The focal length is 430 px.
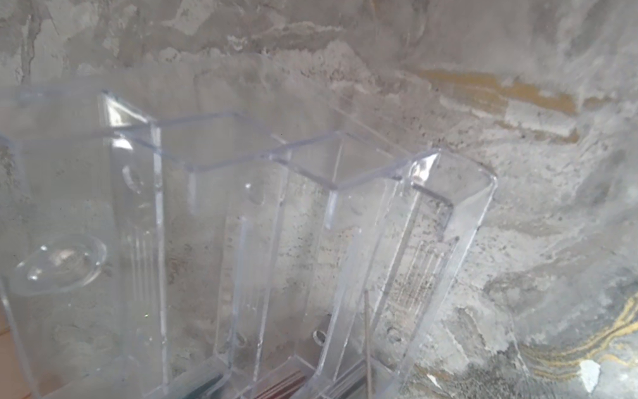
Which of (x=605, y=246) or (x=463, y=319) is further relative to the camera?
(x=463, y=319)

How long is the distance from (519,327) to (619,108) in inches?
2.97

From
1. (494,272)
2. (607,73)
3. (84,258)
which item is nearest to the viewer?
(607,73)

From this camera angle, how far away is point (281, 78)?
0.172m

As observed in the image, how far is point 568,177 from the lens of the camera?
0.399ft

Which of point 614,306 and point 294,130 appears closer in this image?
point 614,306

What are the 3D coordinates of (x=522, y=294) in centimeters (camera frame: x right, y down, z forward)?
(7.2, 3.2, 14.0)

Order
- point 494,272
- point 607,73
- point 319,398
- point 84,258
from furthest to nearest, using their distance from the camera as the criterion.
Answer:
point 84,258
point 319,398
point 494,272
point 607,73

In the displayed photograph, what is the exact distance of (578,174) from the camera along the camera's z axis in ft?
0.392

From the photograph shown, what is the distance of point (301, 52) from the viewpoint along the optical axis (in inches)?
6.43

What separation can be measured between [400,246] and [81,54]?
0.623ft

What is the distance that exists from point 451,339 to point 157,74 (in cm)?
17.2

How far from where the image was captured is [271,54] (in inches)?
6.74

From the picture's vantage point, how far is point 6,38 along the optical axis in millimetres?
278

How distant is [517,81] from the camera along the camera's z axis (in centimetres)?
12.3

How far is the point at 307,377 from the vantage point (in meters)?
0.175

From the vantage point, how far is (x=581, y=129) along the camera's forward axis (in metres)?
0.116

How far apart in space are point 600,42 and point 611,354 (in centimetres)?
9.2

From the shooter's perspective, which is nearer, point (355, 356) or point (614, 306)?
point (614, 306)

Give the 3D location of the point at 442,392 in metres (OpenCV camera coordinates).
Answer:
(0.054, 0.080, 0.174)

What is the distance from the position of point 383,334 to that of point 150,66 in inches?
6.15

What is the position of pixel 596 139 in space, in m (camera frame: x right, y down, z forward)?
(0.079, -0.016, 0.115)
